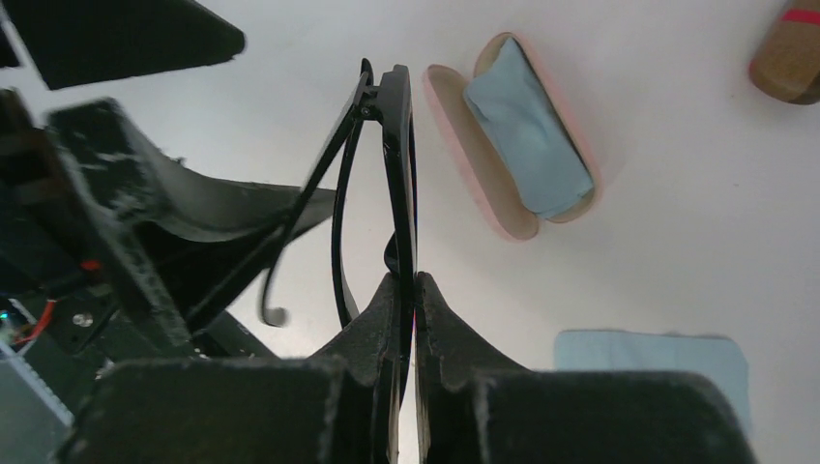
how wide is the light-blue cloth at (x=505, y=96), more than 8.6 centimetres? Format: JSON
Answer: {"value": false}
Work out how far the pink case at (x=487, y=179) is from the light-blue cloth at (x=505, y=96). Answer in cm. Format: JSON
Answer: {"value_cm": 7.8}
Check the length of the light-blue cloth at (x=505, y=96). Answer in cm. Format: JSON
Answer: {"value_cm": 13.3}
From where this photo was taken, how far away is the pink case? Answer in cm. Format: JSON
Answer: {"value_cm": 31.7}
